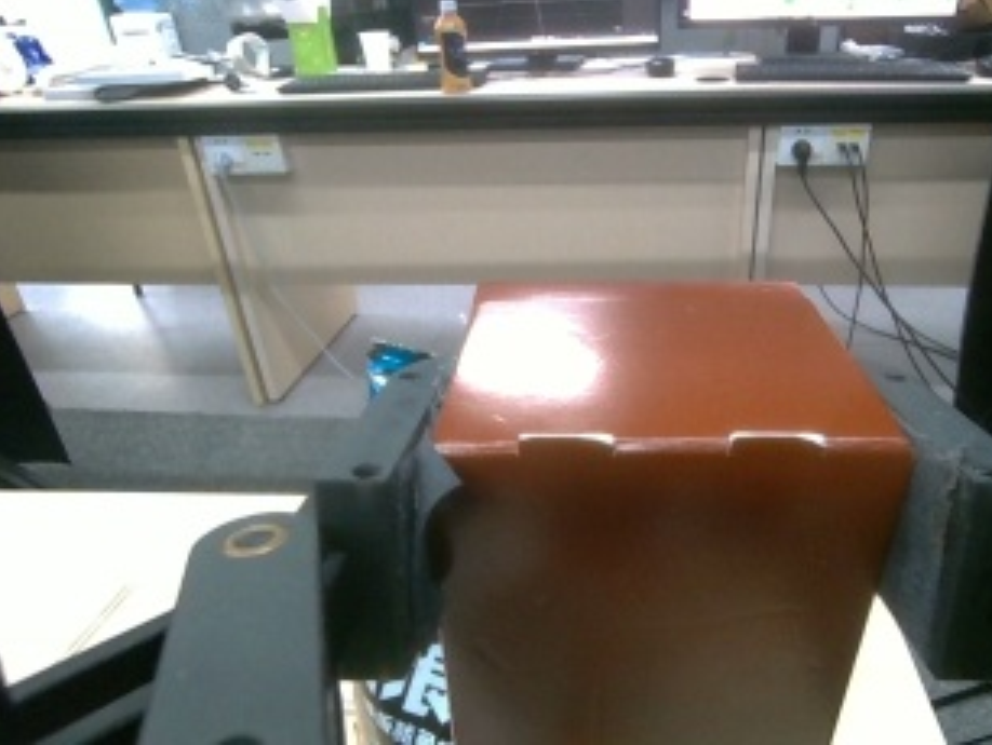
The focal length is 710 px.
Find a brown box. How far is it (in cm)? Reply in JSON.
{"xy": [672, 445], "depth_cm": 7.4}
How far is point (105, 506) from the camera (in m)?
0.474
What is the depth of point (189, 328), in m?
2.153
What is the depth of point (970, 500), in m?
0.069
